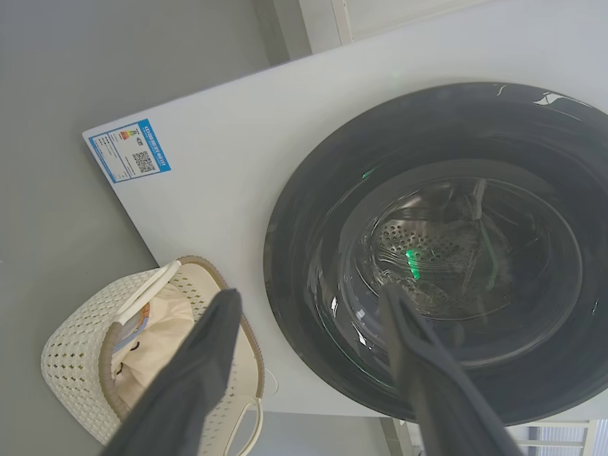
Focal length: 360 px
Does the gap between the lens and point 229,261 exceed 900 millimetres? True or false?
false

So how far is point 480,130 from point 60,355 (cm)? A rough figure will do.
46 centimetres

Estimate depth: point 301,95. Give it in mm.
375 millimetres

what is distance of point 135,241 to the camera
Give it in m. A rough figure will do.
0.57 metres

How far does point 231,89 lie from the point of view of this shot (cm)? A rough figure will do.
39 centimetres

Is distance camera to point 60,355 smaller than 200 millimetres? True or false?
false

